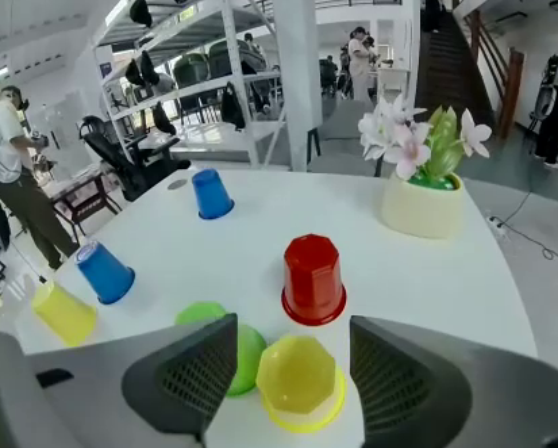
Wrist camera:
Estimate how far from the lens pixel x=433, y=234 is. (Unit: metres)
The camera depth at pixel x=433, y=234 is 0.256m.
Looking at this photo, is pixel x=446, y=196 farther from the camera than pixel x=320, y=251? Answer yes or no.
Yes.
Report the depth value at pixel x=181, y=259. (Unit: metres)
From the viewpoint of this photo, pixel x=181, y=259 is 0.312m away.
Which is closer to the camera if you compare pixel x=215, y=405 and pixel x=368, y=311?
In this photo, of pixel x=215, y=405 and pixel x=368, y=311, the one closer to the camera is pixel x=215, y=405.
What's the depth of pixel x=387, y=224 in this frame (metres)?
Pixel x=387, y=224 is at a depth of 0.298m.
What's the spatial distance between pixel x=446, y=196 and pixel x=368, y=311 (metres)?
The Euclidean distance from pixel x=446, y=196 to pixel x=368, y=311 measures 0.187m.
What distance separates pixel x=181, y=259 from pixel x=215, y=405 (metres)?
The direct distance between pixel x=181, y=259 and pixel x=215, y=405 works out to 0.270m.
